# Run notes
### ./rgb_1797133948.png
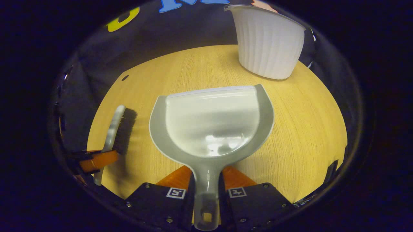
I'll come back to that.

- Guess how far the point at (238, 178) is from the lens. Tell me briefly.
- Depth: 92 millimetres.
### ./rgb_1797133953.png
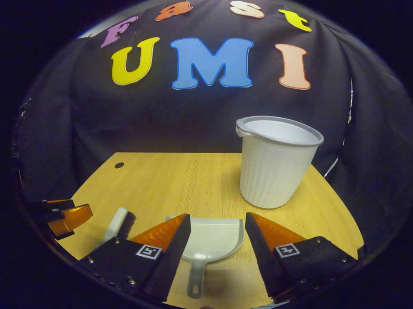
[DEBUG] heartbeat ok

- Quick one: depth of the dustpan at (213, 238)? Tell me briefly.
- That's 286 millimetres.
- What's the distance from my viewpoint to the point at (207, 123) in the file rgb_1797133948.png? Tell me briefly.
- Estimated at 167 millimetres.
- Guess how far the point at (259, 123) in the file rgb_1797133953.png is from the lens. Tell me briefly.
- Roughly 384 millimetres from the viewpoint.
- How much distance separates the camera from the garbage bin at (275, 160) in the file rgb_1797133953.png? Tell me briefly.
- About 268 millimetres from the camera.
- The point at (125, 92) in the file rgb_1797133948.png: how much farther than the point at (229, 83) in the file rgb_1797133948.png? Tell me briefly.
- That's about 73 millimetres.
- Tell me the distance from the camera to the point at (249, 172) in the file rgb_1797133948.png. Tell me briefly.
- I'd estimate 143 millimetres.
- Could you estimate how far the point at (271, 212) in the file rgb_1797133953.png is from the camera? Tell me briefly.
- Its depth is about 356 millimetres.
